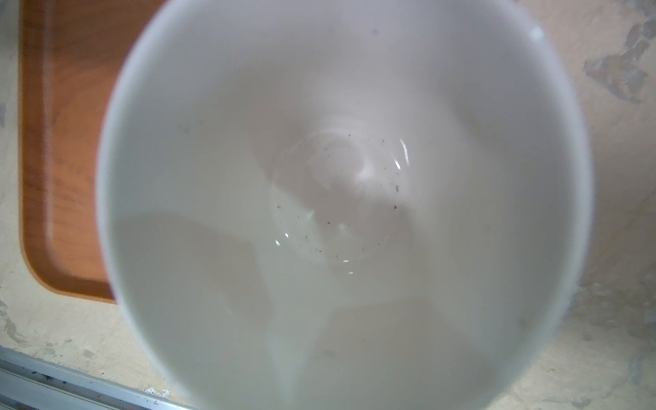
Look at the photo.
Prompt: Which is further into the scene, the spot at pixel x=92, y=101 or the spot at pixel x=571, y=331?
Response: The spot at pixel x=92, y=101

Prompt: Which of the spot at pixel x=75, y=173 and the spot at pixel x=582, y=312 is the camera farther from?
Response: The spot at pixel x=75, y=173

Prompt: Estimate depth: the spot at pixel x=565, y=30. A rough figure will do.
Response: Around 13 centimeters

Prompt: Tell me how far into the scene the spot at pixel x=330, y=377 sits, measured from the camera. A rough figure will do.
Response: Around 6 centimeters

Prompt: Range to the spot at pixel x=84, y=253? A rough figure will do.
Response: Around 17 centimeters

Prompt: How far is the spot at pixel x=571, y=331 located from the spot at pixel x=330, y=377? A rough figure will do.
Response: Around 16 centimeters

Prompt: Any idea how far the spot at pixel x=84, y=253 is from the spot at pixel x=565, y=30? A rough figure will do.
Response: Around 34 centimeters

